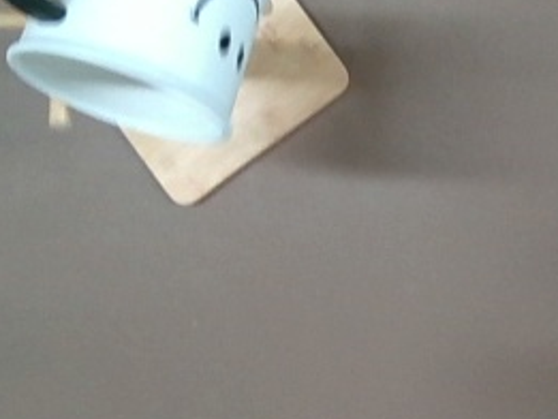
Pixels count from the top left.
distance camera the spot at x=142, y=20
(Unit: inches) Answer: 12.8
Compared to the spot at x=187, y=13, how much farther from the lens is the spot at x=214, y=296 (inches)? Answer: 12.1
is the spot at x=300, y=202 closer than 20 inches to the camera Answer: no
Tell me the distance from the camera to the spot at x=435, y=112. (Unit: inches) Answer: 23.5
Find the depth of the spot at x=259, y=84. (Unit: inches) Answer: 24.3
